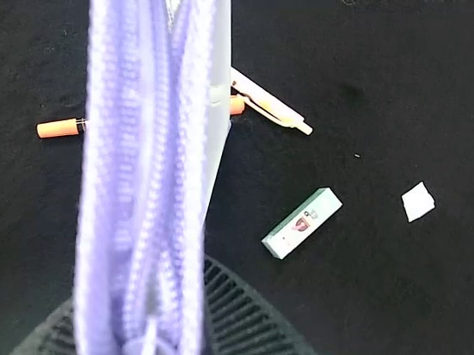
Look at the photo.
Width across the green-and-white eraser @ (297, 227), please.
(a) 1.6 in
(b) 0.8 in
b
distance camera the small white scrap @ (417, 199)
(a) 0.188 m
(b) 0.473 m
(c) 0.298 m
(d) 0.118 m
c
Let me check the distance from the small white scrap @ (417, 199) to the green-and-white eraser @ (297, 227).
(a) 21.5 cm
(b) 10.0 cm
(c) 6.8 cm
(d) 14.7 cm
b
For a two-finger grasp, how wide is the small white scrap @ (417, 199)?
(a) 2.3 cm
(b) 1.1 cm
a
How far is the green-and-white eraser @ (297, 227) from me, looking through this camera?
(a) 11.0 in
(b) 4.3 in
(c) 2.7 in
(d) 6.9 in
a
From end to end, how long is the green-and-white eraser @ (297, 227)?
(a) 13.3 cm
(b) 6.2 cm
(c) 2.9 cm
b
